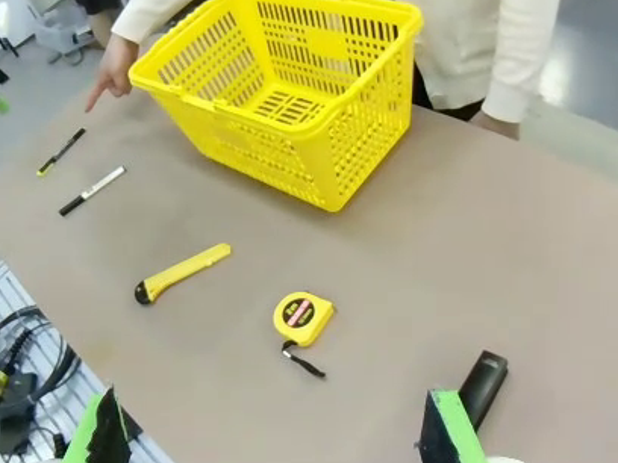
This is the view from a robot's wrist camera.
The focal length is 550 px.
Which is closer to where the photo was taken from, pixel (332, 17) or pixel (393, 333)?
Pixel (393, 333).

How far from the camera would you say pixel (421, 310) is?
Approx. 61cm.

In this image, is pixel (165, 280) over 100cm away from the camera? True or false?
False.

